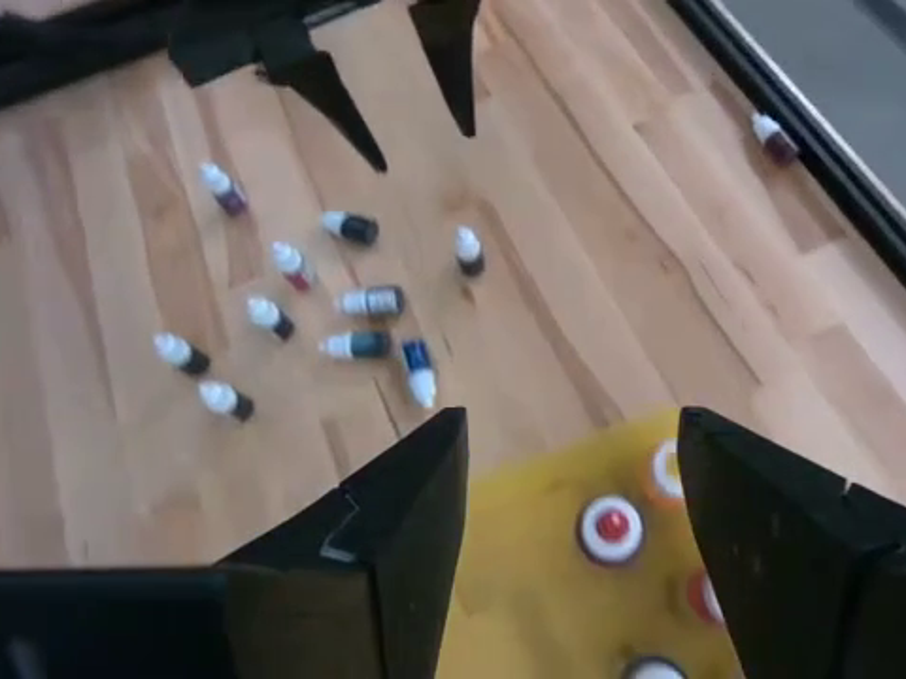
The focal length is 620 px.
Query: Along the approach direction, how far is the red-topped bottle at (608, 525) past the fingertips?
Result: 5.3 inches
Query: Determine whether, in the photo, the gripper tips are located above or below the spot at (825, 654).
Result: Above
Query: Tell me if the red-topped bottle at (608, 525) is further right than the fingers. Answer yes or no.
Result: Yes
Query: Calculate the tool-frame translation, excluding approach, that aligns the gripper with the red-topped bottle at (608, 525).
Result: Right by 1.0 inches, down by 4.9 inches
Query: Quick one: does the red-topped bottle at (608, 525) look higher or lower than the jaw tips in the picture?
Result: Lower
